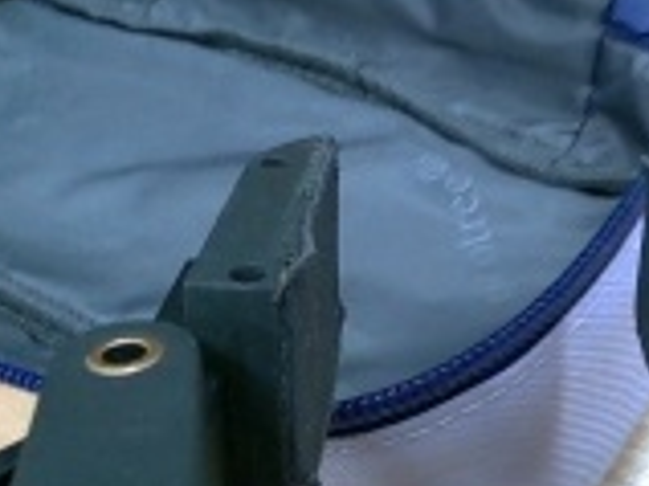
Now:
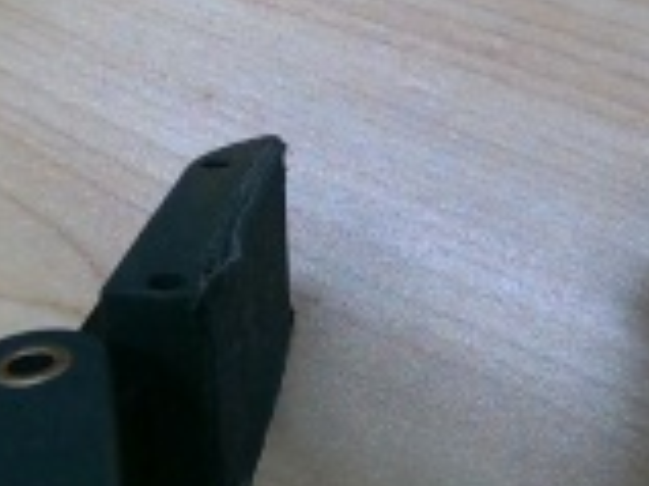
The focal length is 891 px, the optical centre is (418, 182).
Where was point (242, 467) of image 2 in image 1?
on the gripper
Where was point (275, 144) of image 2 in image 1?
on the gripper
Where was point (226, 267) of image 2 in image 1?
on the gripper
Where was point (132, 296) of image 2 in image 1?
on the gripper
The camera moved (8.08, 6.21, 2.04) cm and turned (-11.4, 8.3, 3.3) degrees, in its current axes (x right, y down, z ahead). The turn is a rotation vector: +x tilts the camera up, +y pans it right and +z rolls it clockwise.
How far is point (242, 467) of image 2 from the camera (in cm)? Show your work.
Match in image 1: it moves with the camera, so can't triangulate
Depth by eye ≈ 7.5 cm
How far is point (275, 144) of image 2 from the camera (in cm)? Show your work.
Match in image 1: it moves with the camera, so can't triangulate
Depth by eye ≈ 9.3 cm
